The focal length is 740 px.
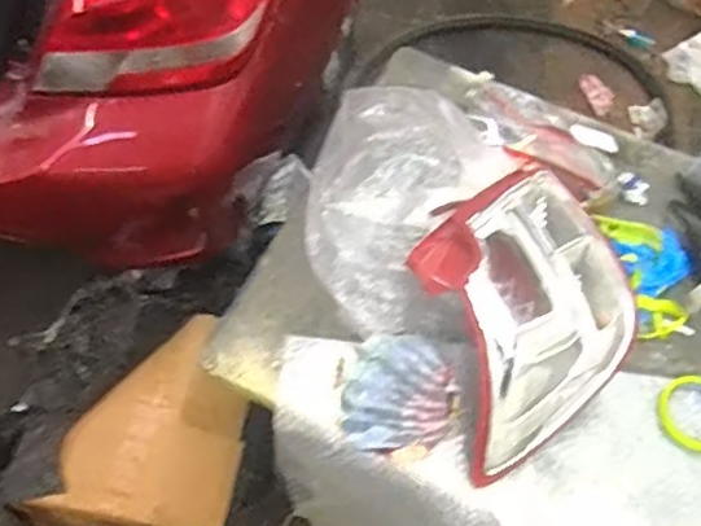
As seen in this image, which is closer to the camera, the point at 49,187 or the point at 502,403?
the point at 502,403

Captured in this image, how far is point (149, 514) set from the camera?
1246 mm

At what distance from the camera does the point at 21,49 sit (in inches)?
41.85

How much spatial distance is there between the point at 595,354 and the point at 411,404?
0.236m

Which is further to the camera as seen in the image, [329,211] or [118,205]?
[118,205]

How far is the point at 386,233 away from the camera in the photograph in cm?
107.5

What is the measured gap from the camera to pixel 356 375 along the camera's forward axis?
96.1cm

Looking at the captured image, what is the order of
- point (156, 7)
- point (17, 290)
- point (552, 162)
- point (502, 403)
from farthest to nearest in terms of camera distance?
1. point (17, 290)
2. point (552, 162)
3. point (156, 7)
4. point (502, 403)

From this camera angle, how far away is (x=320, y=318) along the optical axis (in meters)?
1.006

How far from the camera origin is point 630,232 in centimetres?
112.2

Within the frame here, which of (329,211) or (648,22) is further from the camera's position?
(648,22)

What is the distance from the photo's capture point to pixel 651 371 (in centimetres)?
100.1

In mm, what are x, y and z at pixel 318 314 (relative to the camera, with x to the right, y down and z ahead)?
(-44, 70, 1008)

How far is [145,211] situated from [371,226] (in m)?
0.514

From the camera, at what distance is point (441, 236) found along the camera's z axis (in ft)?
3.183

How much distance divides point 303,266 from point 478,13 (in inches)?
64.27

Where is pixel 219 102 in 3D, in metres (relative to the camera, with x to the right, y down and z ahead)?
(-0.211, -0.259, 1.193)

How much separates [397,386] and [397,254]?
7.94 inches

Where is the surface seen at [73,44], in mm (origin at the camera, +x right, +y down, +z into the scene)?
(-393, -309, 1047)

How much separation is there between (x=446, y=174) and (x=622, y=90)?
1.274 metres

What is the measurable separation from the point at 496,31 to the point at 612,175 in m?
1.310

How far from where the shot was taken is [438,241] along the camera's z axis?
3.179 ft

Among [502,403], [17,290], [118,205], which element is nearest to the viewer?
[502,403]
